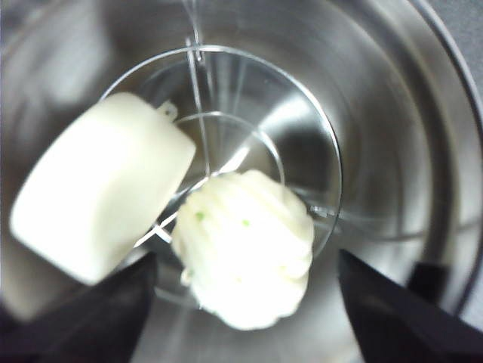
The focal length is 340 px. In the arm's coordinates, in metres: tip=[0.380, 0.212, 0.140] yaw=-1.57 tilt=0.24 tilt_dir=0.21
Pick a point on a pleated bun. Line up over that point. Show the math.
Pleated bun: pixel (246, 246)
Going straight down, the gripper lands at: (250, 262)
Gap right in the picture ≈ -0.001 m
Gap up in the picture ≈ 0.009 m
Picture right, in the arm's axes = (cos(yaw), sin(yaw)) = (cos(-1.57), sin(-1.57)) = (0.001, -1.000)
Picture up, in the arm's axes = (-sin(yaw), cos(yaw)) = (1.000, 0.001)
Move = gap right × picture right + gap up × picture up = -0.001 × (0.001, -1.000) + 0.009 × (1.000, 0.001) = (0.009, 0.001) m
Goal = tip + move = (0.380, 0.212) + (0.009, 0.001) = (0.389, 0.213) m
Length of the move = √(0.009² + 0.001²) = 0.009 m
Lined up to begin with (within 0.02 m)? 0.009 < 0.02, so yes
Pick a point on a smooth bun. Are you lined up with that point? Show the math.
Smooth bun: pixel (97, 190)
Going straight down, the gripper lands at: (250, 262)
Gap right in the picture ≈ -0.045 m
Gap up in the picture ≈ 0.029 m
Picture right, in the arm's axes = (cos(yaw), sin(yaw)) = (cos(-1.57), sin(-1.57)) = (0.001, -1.000)
Picture up, in the arm's axes = (-sin(yaw), cos(yaw)) = (1.000, 0.001)
Move = gap right × picture right + gap up × picture up = -0.045 × (0.001, -1.000) + 0.029 × (1.000, 0.001) = (0.029, 0.045) m
Goal = tip + move = (0.380, 0.212) + (0.029, 0.045) = (0.409, 0.257) m
Length of the move = √(0.029² + 0.045²) = 0.054 m
Lined up (within 0.02 m)? 0.054 ≥ 0.02, so no
